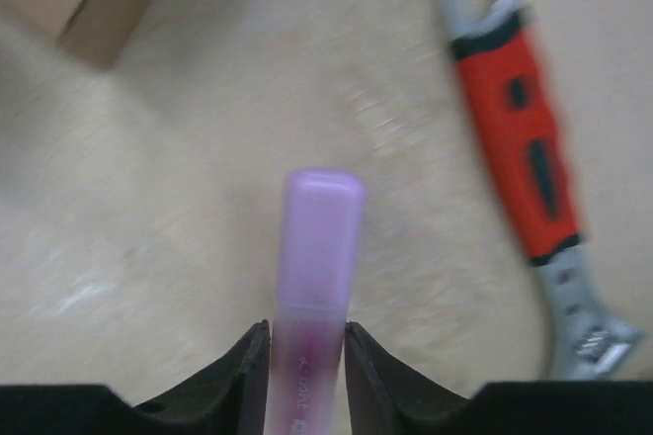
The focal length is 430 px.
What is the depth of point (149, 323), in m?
0.175
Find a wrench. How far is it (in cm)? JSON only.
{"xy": [597, 338], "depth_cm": 22.4}
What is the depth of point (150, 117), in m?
0.155
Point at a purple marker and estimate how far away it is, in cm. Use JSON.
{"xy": [324, 192], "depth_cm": 12.0}
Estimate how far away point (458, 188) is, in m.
0.195
